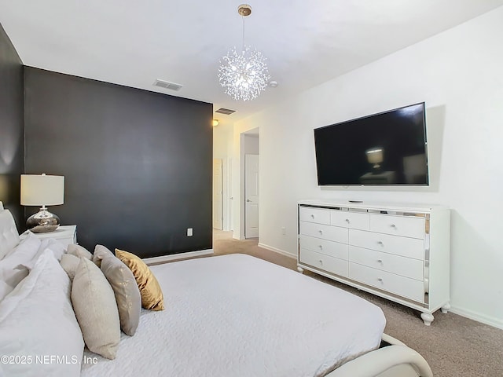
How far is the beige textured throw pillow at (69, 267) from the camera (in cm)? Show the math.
Edges: (78, 257), (70, 279)
True size ≈ 12.3 cm
Size in pixels = sqrt((78 - 70)^2 + (279 - 257)^2) = 23 px
Focal length ≈ 260 px
Distance from the camera = focal length * true size / size in pixels = 260 * 12.3 / 23 = 139.0 cm
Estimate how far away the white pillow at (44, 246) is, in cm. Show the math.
Edges: (35, 254), (65, 249)
True size ≈ 19.5 cm
Size in pixels = sqrt((65 - 35)^2 + (254 - 249)^2) = 30 px
Distance from the camera = focal length * true size / size in pixels = 260 * 19.5 / 30 = 169.0 cm
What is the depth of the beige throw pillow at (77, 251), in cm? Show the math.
Edges: (67, 247), (92, 256)
True size ≈ 16.6 cm
Size in pixels = sqrt((92 - 67)^2 + (256 - 247)^2) = 27 px
Distance from the camera = focal length * true size / size in pixels = 260 * 16.6 / 27 = 159.9 cm
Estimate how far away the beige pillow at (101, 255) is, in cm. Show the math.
Edges: (93, 261), (107, 248)
True size ≈ 11.6 cm
Size in pixels = sqrt((107 - 93)^2 + (261 - 248)^2) = 19 px
Distance from the camera = focal length * true size / size in pixels = 260 * 11.6 / 19 = 158.7 cm
